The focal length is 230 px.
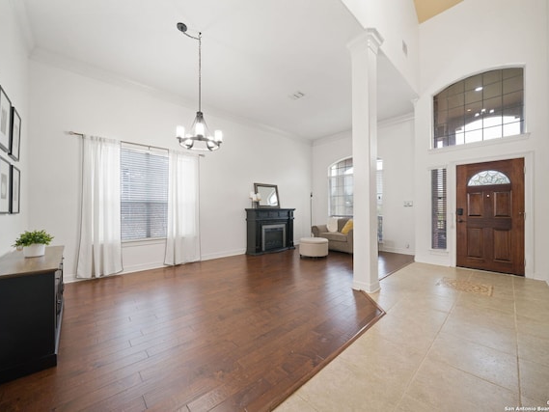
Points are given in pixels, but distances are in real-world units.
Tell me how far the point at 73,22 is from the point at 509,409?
5369 mm

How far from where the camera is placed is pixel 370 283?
3056 millimetres

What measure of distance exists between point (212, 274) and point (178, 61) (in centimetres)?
350

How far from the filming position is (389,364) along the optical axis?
1.66 m

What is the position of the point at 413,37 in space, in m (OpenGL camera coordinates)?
(2.74, 3.33, -4.46)

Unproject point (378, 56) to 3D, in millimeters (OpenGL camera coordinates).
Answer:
(1609, 2301, -3493)

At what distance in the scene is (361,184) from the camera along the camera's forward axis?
307 centimetres

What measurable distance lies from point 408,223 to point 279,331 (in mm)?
4831

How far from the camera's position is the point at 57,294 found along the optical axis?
202 centimetres

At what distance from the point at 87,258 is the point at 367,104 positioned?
15.5 ft

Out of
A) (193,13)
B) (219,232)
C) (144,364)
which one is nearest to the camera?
(144,364)

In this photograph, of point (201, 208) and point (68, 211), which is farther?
point (201, 208)

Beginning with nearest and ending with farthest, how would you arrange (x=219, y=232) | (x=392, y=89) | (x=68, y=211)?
(x=68, y=211)
(x=392, y=89)
(x=219, y=232)

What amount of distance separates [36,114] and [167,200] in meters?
2.16

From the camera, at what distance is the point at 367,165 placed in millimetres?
3018

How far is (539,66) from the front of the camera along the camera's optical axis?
3.45 meters

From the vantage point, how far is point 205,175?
5.15 meters

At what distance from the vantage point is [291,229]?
6.57 meters

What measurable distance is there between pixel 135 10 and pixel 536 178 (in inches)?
238

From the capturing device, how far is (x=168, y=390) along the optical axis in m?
1.45

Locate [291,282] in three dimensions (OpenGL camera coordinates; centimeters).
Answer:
(28, -118, -355)

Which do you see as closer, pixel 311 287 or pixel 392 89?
pixel 311 287

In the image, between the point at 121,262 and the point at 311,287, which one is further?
the point at 121,262
